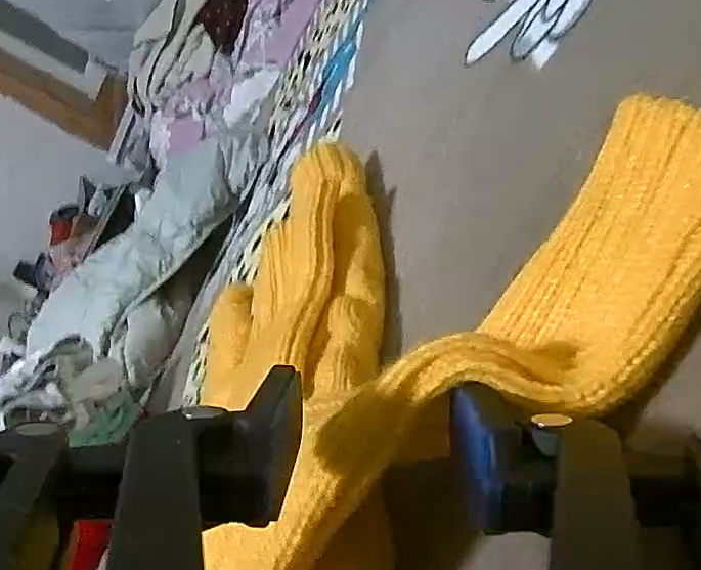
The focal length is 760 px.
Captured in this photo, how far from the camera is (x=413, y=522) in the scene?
0.193 meters

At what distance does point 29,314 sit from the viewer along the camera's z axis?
2274 mm

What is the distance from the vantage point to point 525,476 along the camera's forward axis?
0.297ft

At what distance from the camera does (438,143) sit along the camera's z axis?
33.3 cm

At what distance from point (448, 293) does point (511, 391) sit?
0.124 meters

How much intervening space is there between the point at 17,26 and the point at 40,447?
6.888 feet

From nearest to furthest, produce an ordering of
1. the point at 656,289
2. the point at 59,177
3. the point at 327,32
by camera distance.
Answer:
the point at 656,289, the point at 327,32, the point at 59,177

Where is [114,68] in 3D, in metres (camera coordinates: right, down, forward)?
(-0.613, -0.547, 1.840)

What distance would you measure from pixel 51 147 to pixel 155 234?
1.296 meters

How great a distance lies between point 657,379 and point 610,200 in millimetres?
38

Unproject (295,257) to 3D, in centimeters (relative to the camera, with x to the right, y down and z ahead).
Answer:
(-2.4, -1.2, 33.0)

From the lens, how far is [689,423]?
12.7 centimetres

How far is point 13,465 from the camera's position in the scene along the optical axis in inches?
3.22

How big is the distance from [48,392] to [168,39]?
1.058 metres

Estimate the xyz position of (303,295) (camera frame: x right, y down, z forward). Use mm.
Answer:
(-19, 4, 302)

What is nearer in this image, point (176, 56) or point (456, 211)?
point (456, 211)

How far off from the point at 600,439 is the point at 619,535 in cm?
2.3

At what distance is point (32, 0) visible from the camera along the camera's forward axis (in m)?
1.708

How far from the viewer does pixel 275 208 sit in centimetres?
65.4

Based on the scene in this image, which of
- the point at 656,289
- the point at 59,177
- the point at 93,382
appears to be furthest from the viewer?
the point at 59,177

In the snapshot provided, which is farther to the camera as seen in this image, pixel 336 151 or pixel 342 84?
pixel 342 84

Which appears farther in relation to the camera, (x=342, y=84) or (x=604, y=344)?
(x=342, y=84)

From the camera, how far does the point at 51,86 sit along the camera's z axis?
1.975 metres
